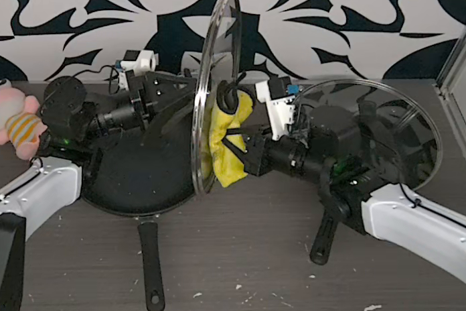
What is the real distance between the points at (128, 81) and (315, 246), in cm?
41.1
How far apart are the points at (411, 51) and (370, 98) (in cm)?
14.4
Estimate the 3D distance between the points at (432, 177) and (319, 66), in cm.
40.6
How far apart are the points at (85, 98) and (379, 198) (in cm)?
39.5
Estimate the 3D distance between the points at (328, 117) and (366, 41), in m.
0.60
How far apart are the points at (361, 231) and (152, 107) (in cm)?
32.5
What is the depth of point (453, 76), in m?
1.24
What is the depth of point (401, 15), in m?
1.14
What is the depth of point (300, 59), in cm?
123.8
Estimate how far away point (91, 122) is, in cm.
73.1
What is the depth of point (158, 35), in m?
1.17
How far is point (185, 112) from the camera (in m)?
0.76
